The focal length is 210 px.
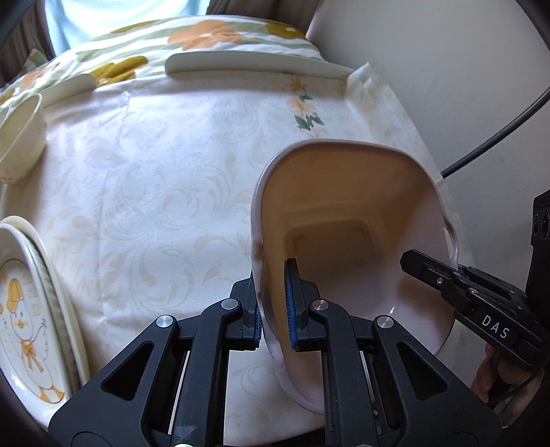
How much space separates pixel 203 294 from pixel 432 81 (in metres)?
0.71

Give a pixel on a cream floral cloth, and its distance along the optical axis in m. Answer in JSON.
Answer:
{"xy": [155, 172], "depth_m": 0.152}

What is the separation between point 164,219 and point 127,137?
0.321 ft

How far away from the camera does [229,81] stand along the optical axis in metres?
0.21

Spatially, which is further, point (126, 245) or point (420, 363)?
point (126, 245)

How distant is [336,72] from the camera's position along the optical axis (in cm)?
24.2

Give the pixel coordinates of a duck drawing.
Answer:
(24, 309)

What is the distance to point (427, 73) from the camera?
1.312 feet

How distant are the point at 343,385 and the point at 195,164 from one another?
0.17m

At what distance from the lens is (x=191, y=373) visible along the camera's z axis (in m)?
0.04

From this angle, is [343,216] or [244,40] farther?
[244,40]

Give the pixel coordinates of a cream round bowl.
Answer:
(21, 138)

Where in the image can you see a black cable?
(498, 138)

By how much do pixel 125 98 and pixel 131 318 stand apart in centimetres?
22.2

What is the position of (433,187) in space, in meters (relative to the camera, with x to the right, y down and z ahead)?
(0.114, -0.017, 0.122)

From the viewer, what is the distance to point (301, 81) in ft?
0.78

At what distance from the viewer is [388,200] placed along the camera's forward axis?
150 millimetres

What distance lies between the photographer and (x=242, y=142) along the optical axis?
0.18 metres

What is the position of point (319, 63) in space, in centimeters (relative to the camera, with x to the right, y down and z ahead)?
(5.7, -19.7, 22.9)

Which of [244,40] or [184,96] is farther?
[244,40]

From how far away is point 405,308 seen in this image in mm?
131
